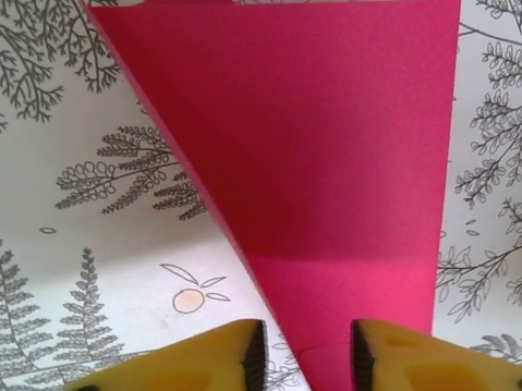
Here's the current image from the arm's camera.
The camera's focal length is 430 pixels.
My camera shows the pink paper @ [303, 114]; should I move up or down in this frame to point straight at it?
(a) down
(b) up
(b)
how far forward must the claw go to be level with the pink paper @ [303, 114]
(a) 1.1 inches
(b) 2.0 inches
(a)
